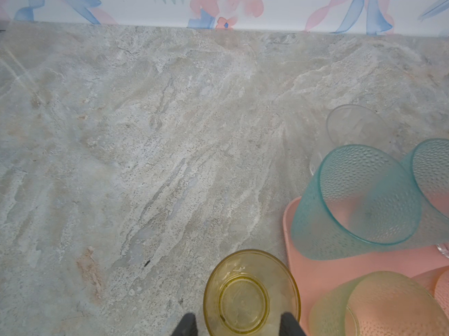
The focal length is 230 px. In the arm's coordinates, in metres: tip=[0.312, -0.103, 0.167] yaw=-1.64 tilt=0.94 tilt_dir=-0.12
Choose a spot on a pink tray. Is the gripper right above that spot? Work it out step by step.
Pink tray: pixel (319, 276)
Going straight down, the gripper lands at: (227, 322)
Offset right in the image ≈ 0.102 m
Offset up in the image ≈ 0.041 m
Image right, in the arm's axes = (cos(yaw), sin(yaw)) = (cos(-1.64), sin(-1.64)) = (-0.069, -0.998)
Image up, in the arm's axes = (-sin(yaw), cos(yaw)) = (0.998, -0.069)
Move = offset right × image right + offset up × image up = 0.102 × (-0.069, -0.998) + 0.041 × (0.998, -0.069) = (0.034, -0.105) m
Goal = tip + move = (0.312, -0.103) + (0.034, -0.105) = (0.346, -0.208) m
Distance to move = √(0.034² + (-0.105)²) = 0.110 m
Lined up (within 0.02 m)? 0.110 ≥ 0.02, so no
